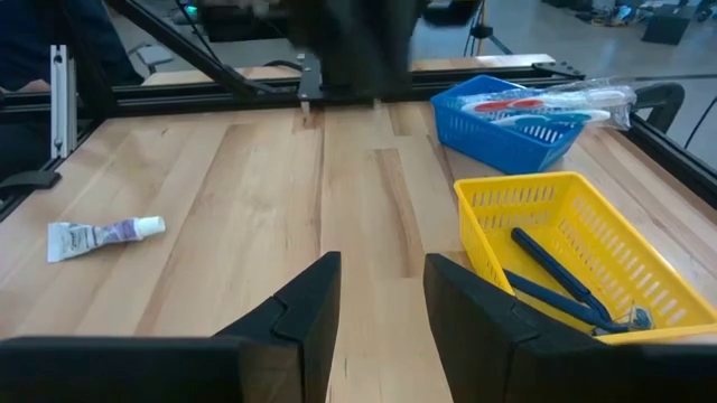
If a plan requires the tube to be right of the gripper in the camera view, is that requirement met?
no
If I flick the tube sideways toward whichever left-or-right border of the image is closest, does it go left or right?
left
